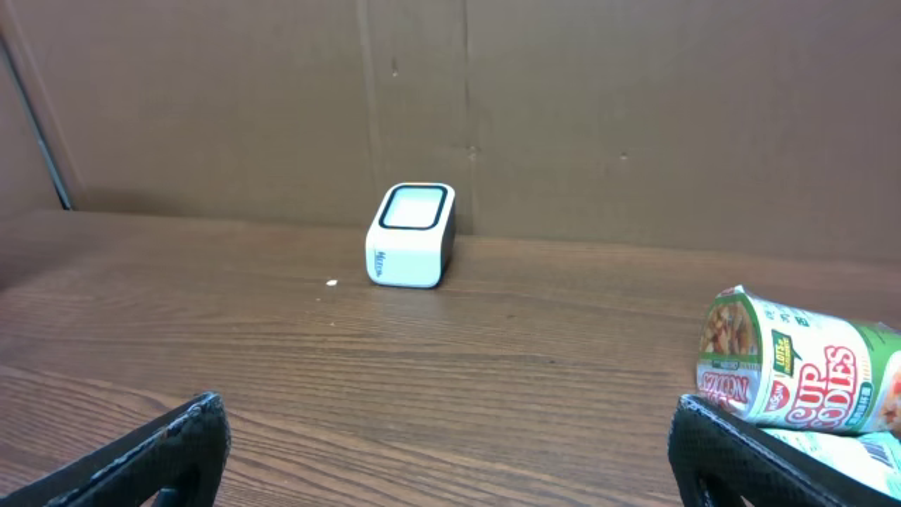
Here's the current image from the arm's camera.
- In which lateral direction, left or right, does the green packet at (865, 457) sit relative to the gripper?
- Right.
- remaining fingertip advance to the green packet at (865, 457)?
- Approximately 11.5 cm.
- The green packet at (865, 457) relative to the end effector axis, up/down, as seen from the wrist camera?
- Down 14.1 cm.
